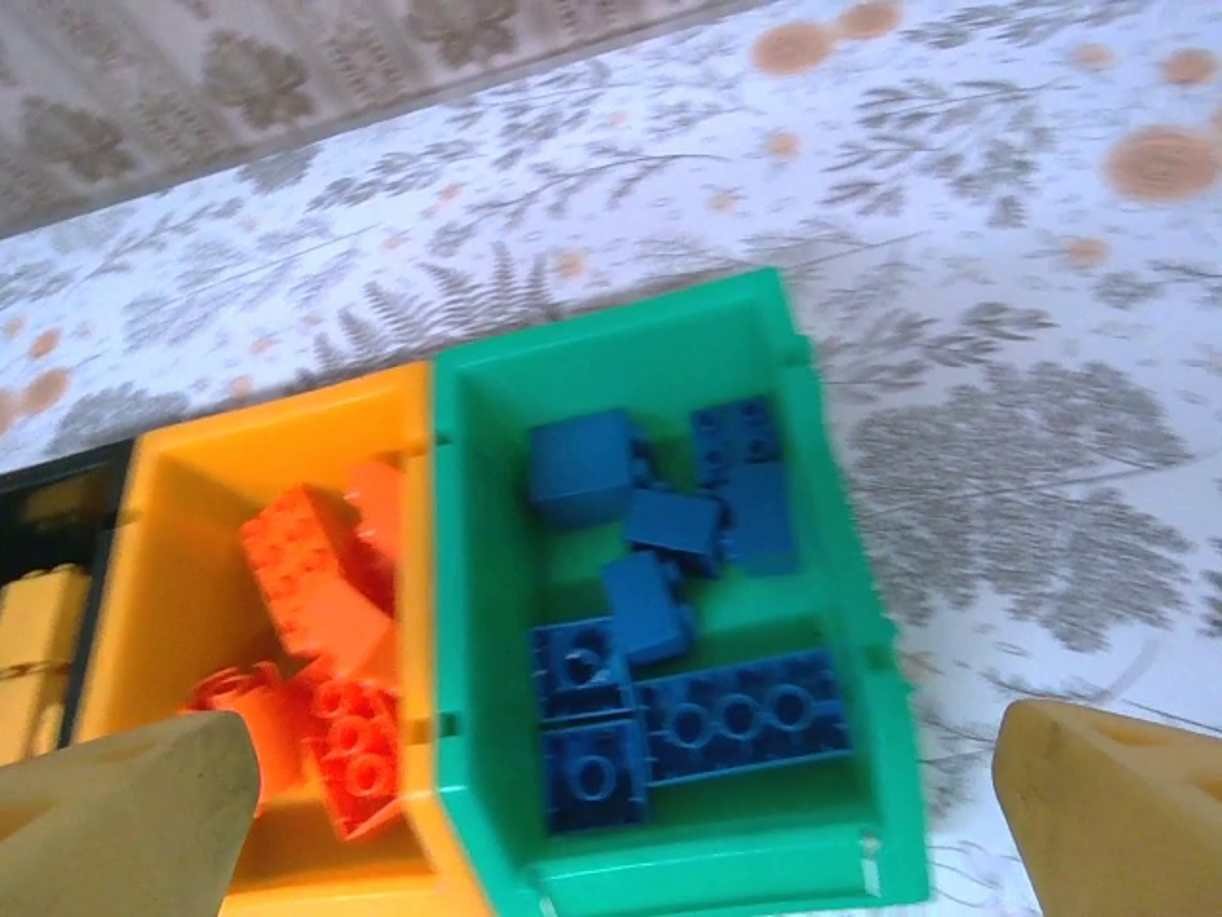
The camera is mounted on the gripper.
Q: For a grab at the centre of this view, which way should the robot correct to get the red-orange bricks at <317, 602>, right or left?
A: Left
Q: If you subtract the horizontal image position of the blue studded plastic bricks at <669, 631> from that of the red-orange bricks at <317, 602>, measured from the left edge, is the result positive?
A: No
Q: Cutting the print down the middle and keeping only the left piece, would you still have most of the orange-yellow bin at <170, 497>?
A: Yes
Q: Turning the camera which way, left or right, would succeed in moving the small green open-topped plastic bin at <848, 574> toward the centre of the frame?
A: Right
